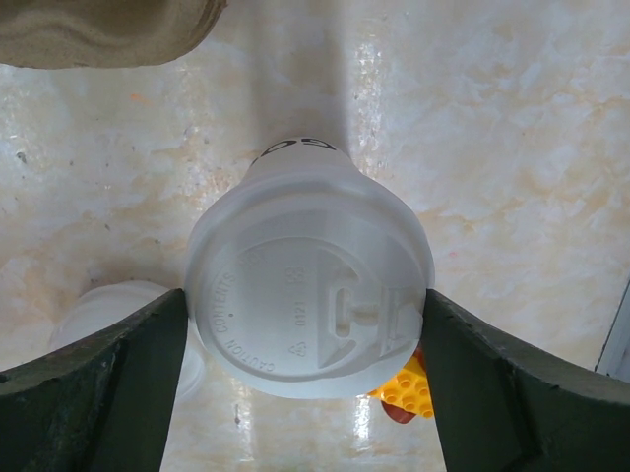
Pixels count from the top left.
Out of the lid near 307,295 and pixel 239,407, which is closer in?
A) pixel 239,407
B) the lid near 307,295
B
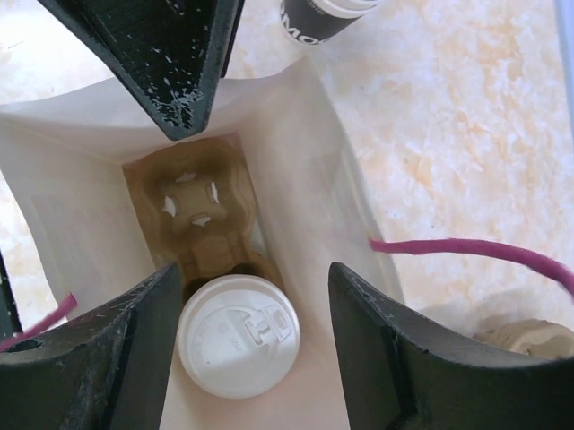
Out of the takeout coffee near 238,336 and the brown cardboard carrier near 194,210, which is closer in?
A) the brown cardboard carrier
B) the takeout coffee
B
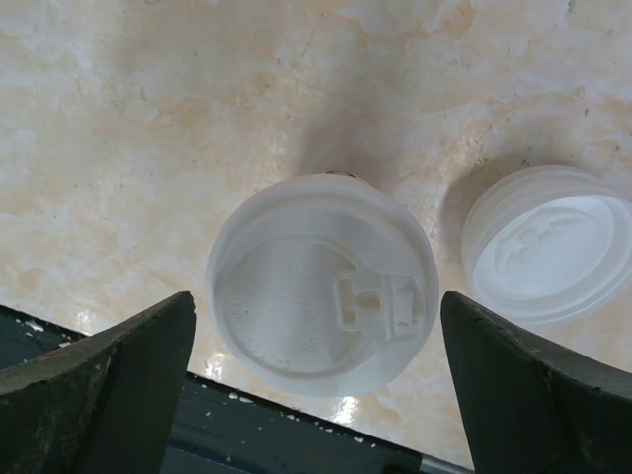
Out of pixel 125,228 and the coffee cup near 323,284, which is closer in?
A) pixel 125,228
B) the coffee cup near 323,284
B
